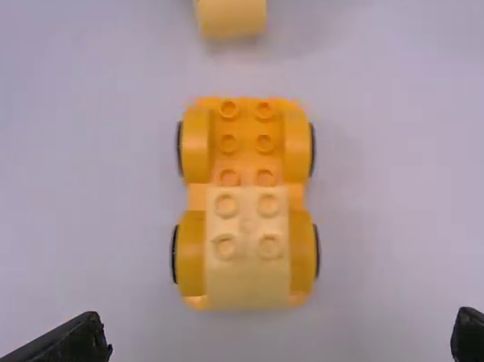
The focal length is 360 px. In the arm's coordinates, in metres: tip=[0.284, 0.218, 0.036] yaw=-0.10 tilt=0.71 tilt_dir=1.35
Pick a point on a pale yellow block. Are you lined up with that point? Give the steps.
Pale yellow block: pixel (247, 250)
Going straight down, the gripper lands at: (263, 313)
Gap right in the picture ~ -0.009 m
Gap up in the picture ~ 0.025 m
Picture right, in the arm's axes = (cos(yaw), sin(yaw)) = (cos(-0.10), sin(-0.10)) = (0.995, -0.100)
Picture up, in the arm's axes = (-sin(yaw), cos(yaw)) = (0.100, 0.995)
Move = gap right * picture right + gap up * picture up = -0.009 * (0.995, -0.100) + 0.025 * (0.100, 0.995) = (-0.006, 0.026) m
Target = tip + move = (0.284, 0.218) + (-0.006, 0.026) = (0.278, 0.244) m
Length of the move = sqrt((-0.006)**2 + 0.026**2) = 0.027 m
Lined up (within 0.02 m)? 0.027 >= 0.02, so no
